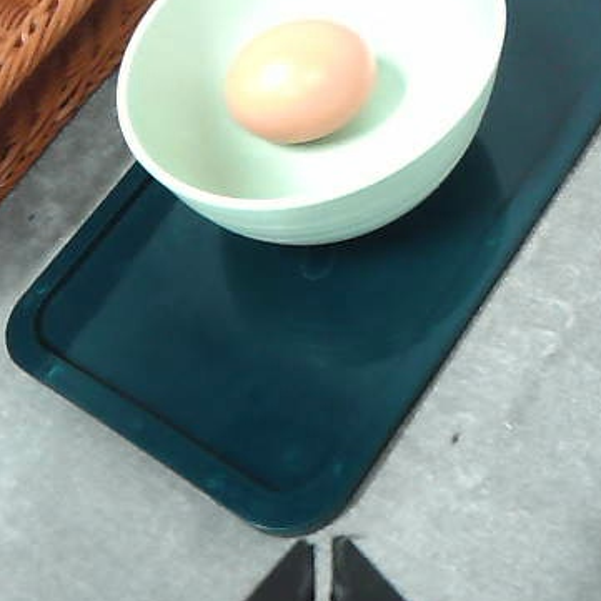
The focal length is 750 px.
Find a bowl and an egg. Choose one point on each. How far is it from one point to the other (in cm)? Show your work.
Bowl: at (433, 60), depth ~ 28.2 cm
Egg: at (300, 80), depth ~ 27.3 cm
Difference across the image ~ 5.1 cm
Depth difference = 28.2 - 27.3 = 0.9 cm
Total distance = sqrt(difference across the image**2 + depth difference**2) = sqrt(5.1**2 + 0.9**2) = 5.2 cm
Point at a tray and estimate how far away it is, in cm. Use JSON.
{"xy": [260, 367], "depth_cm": 27.4}
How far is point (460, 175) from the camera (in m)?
0.289
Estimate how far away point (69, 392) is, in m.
0.286
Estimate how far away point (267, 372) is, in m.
0.272
